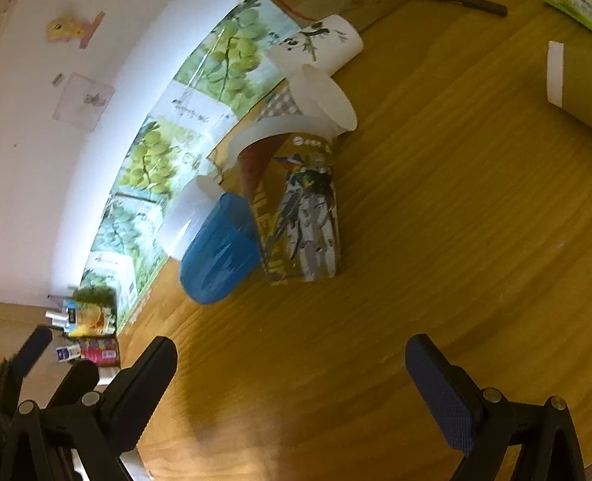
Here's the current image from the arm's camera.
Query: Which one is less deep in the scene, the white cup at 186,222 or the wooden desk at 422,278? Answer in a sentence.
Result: Of the white cup at 186,222 and the wooden desk at 422,278, the camera is closer to the wooden desk.
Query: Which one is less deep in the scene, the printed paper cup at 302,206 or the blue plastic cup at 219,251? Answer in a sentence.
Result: Of the printed paper cup at 302,206 and the blue plastic cup at 219,251, the camera is closer to the printed paper cup.
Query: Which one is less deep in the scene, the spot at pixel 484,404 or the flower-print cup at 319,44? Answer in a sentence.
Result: Of the spot at pixel 484,404 and the flower-print cup at 319,44, the camera is closer to the spot at pixel 484,404.
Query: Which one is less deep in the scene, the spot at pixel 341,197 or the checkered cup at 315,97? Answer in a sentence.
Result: Of the spot at pixel 341,197 and the checkered cup at 315,97, the camera is closer to the checkered cup at 315,97.
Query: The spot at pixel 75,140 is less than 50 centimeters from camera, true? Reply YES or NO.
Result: YES
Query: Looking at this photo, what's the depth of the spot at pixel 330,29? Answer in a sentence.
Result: The spot at pixel 330,29 sits 20.6 centimeters from the camera.
